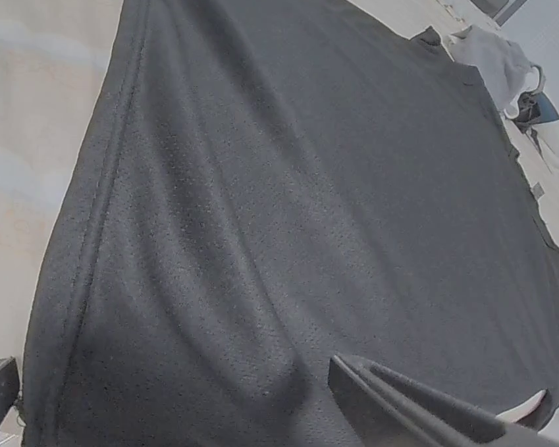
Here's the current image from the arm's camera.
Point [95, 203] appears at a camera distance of 11 cm.
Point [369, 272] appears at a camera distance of 18 cm.
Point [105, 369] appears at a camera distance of 9 cm.
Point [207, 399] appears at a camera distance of 11 cm.
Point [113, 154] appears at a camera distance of 12 cm.
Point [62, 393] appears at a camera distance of 8 cm.
